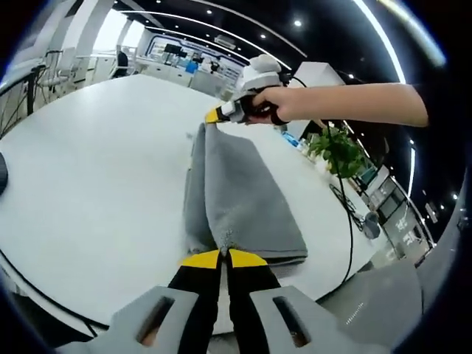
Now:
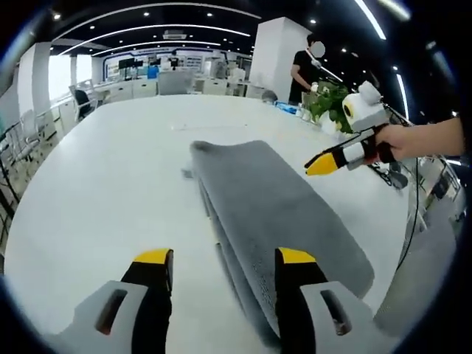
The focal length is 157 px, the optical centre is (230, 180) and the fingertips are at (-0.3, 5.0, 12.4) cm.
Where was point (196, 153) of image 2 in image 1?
[201, 132]
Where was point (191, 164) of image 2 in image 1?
[194, 141]
